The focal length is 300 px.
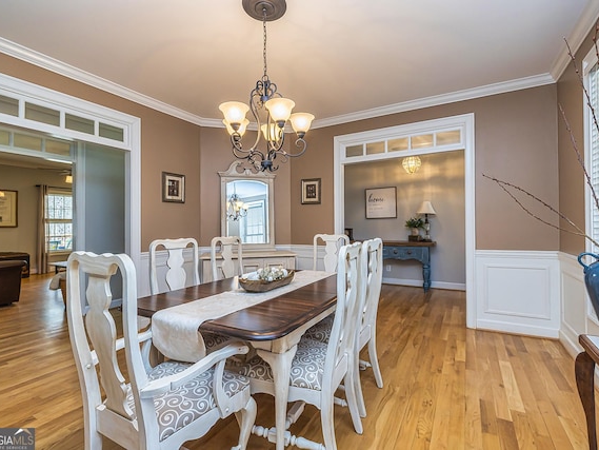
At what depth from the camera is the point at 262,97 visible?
7.27 feet

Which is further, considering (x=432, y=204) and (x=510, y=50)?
(x=432, y=204)

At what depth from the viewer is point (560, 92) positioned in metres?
2.88

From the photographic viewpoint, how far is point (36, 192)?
7727mm

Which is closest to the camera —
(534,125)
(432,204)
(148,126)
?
(534,125)

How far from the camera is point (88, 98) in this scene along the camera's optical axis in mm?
3106

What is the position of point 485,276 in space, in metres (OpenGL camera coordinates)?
(2.05, -0.57, -3.29)

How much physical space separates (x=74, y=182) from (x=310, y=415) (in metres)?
4.19

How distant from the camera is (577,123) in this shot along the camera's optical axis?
248cm

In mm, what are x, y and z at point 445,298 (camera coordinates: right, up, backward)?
(2291, -1155, -4685)

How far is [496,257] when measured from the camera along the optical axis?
3.24 metres

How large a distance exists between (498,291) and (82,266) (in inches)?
145

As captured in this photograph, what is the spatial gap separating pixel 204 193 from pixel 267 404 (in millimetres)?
3049

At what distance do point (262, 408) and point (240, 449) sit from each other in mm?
596

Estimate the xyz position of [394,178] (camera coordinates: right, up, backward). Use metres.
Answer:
(1.86, 0.90, -5.88)

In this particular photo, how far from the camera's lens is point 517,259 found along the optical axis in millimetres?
3142

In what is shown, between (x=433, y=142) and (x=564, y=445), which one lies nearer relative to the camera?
(x=564, y=445)

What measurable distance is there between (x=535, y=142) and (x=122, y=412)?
12.9 feet

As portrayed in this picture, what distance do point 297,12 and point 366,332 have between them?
2.26 m

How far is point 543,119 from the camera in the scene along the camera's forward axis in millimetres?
3026

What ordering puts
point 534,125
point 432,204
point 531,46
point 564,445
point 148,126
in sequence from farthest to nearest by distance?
point 432,204 > point 148,126 > point 534,125 > point 531,46 > point 564,445

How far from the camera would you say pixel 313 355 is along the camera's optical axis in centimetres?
160
